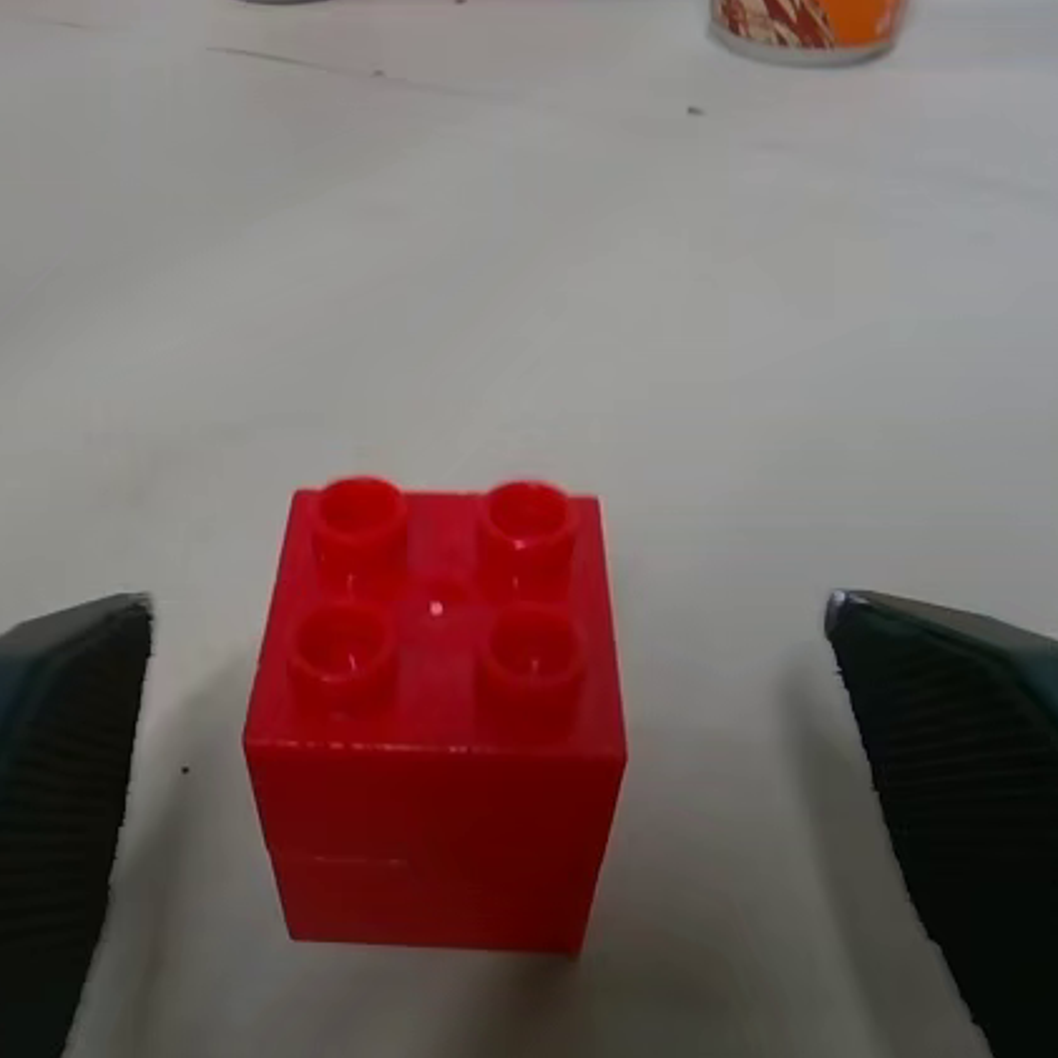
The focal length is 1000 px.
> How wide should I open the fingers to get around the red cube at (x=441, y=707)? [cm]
3.1 centimetres
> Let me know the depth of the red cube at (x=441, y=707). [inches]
3.3 inches
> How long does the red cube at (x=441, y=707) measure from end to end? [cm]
4.6 centimetres
